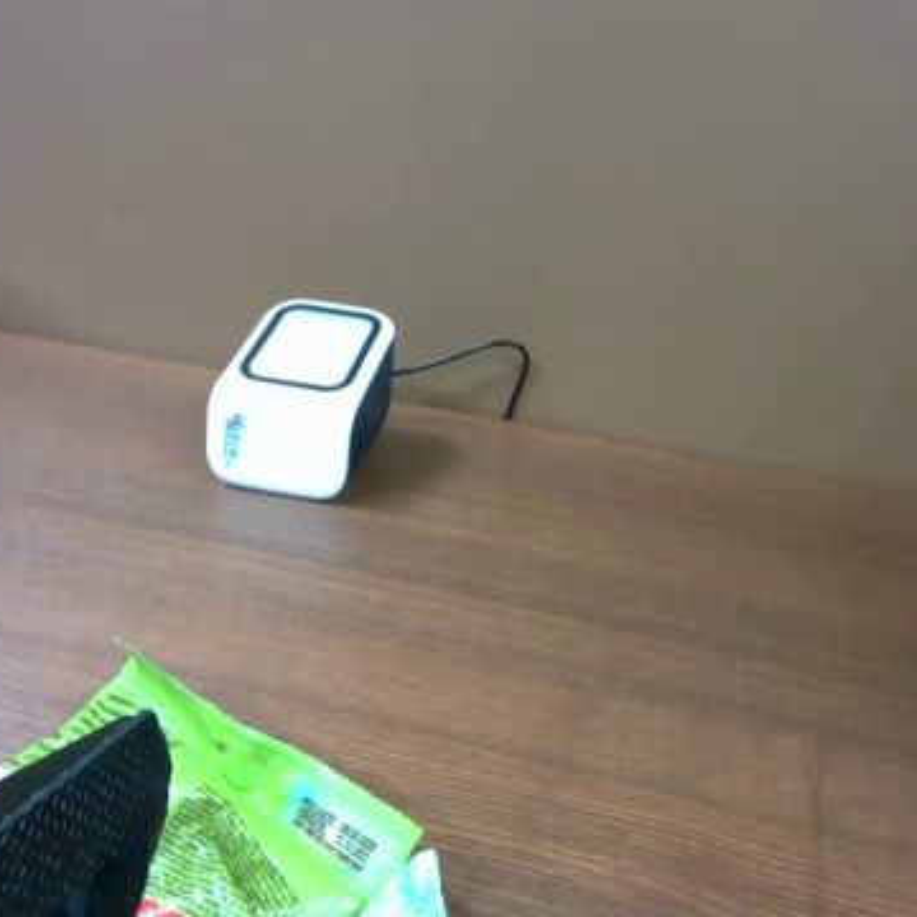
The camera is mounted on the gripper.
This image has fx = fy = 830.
Tell me whether the hand should shift up or down, as the wrist camera sees it, to point at the barcode label at pixel (314, 818).
(a) down (b) up

(a)

Should you shift left or right to be lined up with the barcode label at pixel (314, 818)?
(a) right (b) left

(b)

What's the camera's distance to the barcode label at pixel (314, 818)?
(a) 26.5 cm (b) 12.6 cm

(a)

